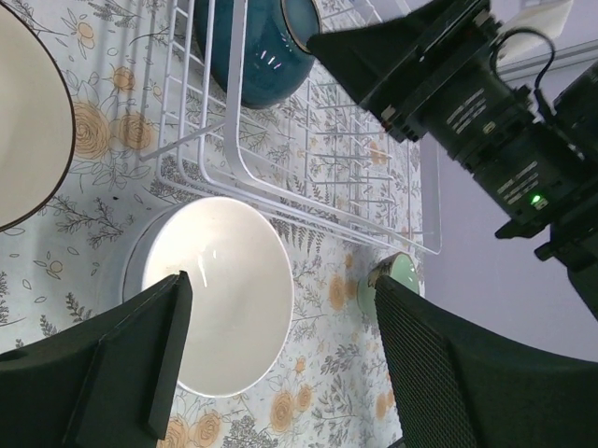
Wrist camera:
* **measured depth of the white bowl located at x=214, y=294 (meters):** 0.292
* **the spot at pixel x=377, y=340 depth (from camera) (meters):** 0.629
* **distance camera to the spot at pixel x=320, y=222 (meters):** 0.481
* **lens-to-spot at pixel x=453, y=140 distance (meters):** 0.269
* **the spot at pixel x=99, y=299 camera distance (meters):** 0.264
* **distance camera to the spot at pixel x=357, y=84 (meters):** 0.286
